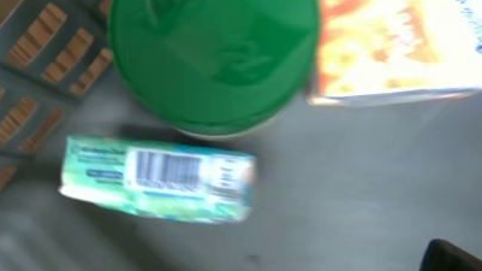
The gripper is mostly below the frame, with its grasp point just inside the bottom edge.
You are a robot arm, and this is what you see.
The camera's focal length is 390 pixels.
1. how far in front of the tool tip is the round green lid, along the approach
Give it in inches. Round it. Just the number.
2
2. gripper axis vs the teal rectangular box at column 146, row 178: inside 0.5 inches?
No
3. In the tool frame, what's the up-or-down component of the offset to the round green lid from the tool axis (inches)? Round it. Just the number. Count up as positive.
+2
